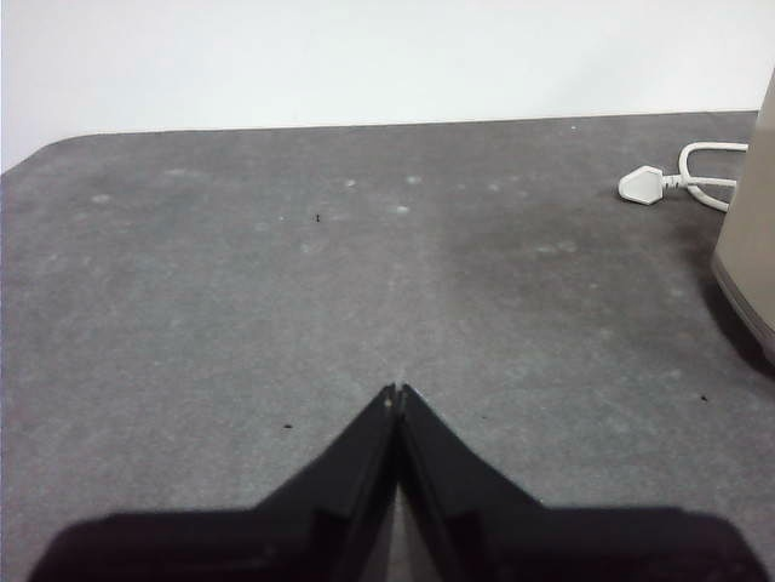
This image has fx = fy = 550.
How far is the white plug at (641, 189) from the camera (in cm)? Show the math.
True size ≈ 3.4 cm
Edges: (641, 166), (641, 204)
Size in the image = 204 - 166 = 38 px
Distance = focal length × true size / size in the image = 550 × 3.4 / 38 = 49.2 cm
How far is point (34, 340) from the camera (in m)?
0.343
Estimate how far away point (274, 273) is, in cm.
40.7
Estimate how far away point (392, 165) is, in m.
0.590
